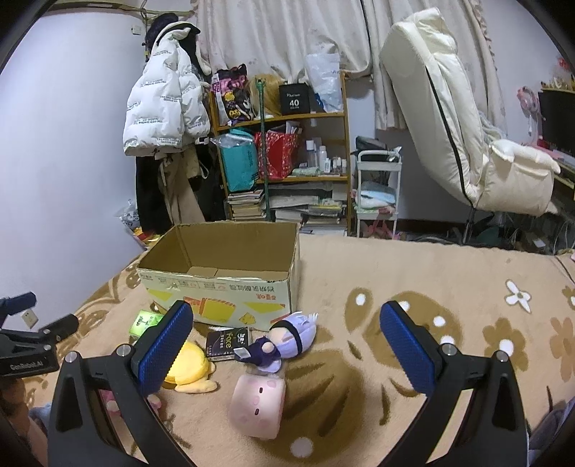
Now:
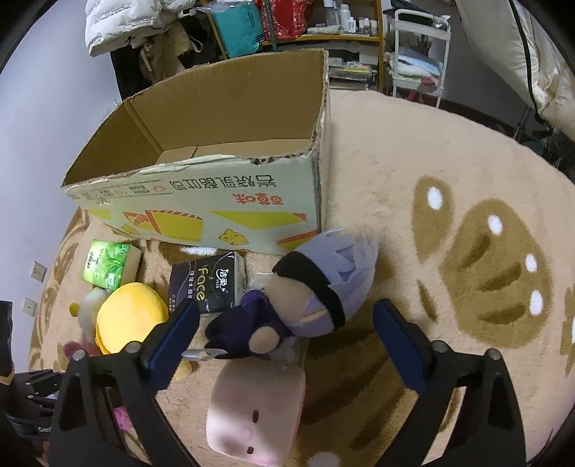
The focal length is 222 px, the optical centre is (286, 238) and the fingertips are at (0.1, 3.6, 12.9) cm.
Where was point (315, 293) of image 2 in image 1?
[288, 329]
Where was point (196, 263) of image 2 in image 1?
[224, 331]
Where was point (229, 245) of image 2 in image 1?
[243, 324]
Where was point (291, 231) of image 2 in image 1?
[278, 314]
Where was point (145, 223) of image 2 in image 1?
[194, 306]
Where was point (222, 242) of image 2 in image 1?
[240, 322]
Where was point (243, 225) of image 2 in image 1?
[255, 310]
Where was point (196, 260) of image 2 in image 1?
[225, 330]
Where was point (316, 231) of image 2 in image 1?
[289, 313]
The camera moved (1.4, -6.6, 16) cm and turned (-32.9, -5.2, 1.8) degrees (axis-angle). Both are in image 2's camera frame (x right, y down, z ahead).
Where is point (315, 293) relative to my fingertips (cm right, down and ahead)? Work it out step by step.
In image 1: (288, 329)
Lens distortion: too large to triangulate
Estimated depth ≈ 9.6 cm
Right of the camera = (x - centre x) · depth / focal length = (315 - 286) · 9.6 / 222 = 1.3 cm
Down from the camera = (y - centre y) · depth / focal length = (293 - 238) · 9.6 / 222 = 2.4 cm
From the fingertips = (right, down, depth) - fingertips = (1.3, 2.4, 9.6) - (0.1, 3.6, 12.9) = (1.2, -1.2, -3.3) cm
Would the fingertips close on that exact spot? no
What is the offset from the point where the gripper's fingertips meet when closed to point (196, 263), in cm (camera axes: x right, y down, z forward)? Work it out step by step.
In image 1: (224, 331)
Lens distortion: too large to triangulate
Estimated depth ≈ 16.8 cm
Right of the camera ≈ -7.3 cm
Down from the camera ≈ 2.0 cm
From the fingertips = (right, down, depth) - fingertips = (-7.3, 2.0, 16.8) - (0.1, 3.6, 12.9) = (-7.4, -1.6, 3.9) cm
Would the fingertips close on that exact spot? no
